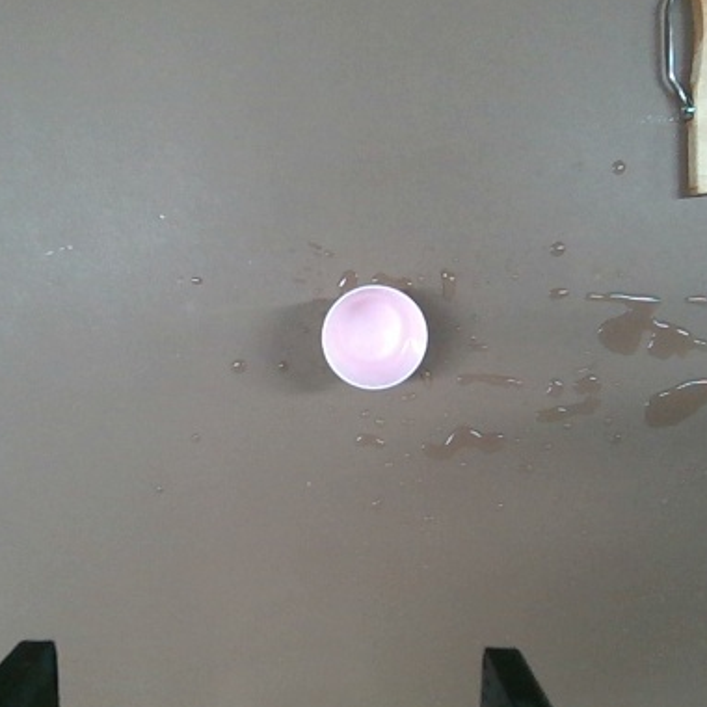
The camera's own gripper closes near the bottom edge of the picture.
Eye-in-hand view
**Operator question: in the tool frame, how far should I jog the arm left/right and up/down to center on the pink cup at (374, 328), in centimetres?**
It's 5.6 centimetres right and 9.5 centimetres up in the gripper's frame.

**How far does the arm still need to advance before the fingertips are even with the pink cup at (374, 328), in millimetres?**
The pink cup at (374, 328): 421 millimetres.

